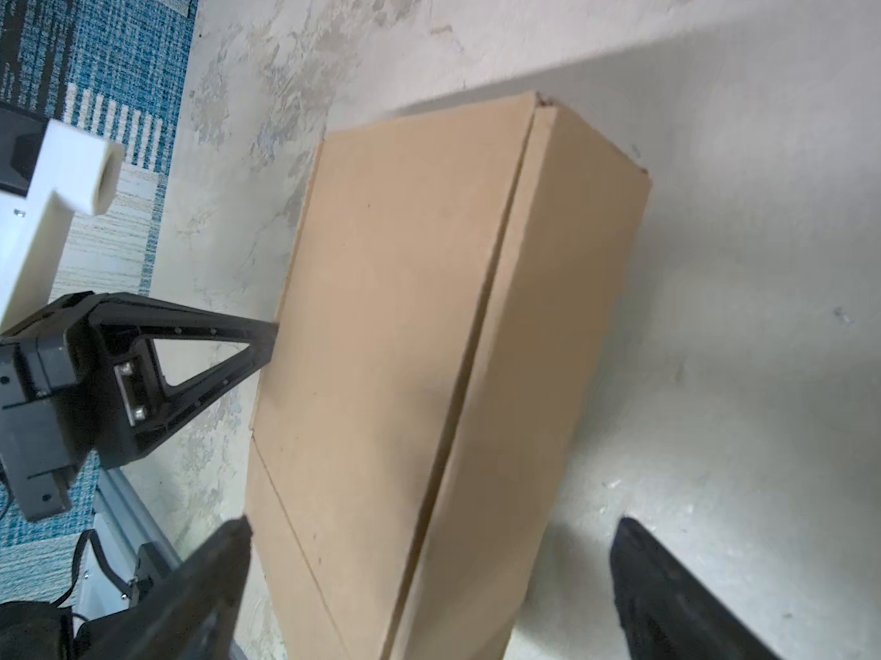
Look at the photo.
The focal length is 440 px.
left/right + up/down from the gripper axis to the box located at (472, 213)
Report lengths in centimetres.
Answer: right 1.3; up 5.5
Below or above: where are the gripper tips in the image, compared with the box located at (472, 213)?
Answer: below
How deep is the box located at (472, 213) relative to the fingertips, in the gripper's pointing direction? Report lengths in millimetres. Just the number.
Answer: 49
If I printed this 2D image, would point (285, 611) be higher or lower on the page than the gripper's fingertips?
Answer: lower
